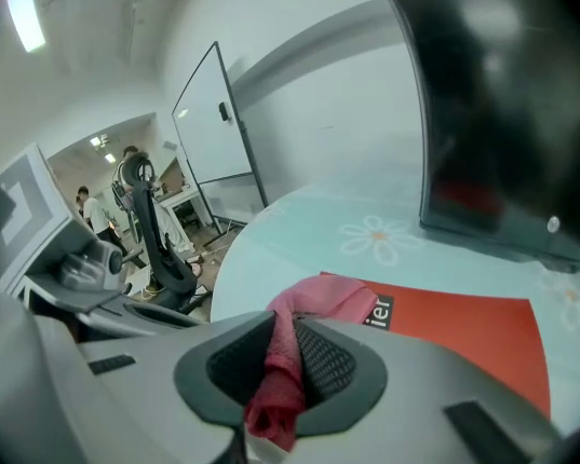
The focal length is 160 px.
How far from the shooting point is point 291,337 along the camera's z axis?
9.5 cm

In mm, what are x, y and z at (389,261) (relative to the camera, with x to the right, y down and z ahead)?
(149, 44, 223)

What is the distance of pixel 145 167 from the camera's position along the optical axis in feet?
2.030

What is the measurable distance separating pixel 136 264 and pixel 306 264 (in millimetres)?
1296

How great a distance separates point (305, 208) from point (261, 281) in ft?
0.910

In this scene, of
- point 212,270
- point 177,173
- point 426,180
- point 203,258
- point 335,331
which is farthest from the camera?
point 177,173

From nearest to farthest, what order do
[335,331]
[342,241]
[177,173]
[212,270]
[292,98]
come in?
[335,331]
[342,241]
[292,98]
[212,270]
[177,173]

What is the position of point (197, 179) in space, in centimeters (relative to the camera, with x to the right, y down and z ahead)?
(-102.6, -58.6, 160.3)

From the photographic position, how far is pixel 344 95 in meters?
0.646

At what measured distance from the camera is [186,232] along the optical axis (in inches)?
102.90

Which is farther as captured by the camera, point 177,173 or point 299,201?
point 177,173

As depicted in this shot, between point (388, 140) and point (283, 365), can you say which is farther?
point (388, 140)

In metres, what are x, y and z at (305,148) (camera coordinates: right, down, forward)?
(0.098, -0.525, 0.955)

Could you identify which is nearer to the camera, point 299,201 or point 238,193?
point 299,201

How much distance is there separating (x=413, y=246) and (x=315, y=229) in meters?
0.194

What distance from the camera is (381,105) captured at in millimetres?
572

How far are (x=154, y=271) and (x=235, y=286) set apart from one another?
0.659 meters

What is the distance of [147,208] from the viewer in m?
0.594

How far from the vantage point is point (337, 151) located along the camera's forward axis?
0.841 metres

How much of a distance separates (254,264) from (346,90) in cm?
89.0

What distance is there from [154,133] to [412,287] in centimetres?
347.0

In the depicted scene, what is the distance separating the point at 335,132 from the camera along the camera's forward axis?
2.577 ft

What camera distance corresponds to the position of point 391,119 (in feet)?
1.906
